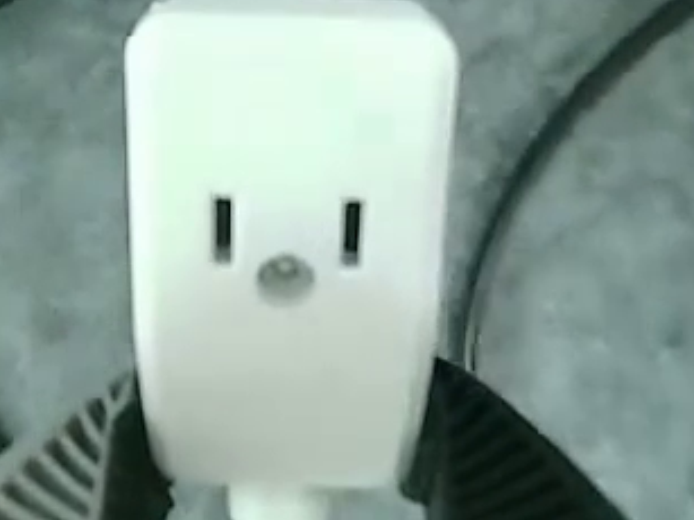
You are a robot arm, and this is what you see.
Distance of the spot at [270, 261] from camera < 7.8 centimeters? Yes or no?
no
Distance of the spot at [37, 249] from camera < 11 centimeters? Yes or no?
no
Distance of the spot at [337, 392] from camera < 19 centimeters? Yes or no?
yes
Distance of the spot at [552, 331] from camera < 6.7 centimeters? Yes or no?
no
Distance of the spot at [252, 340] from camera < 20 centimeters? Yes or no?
yes
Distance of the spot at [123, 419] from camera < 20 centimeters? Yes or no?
yes
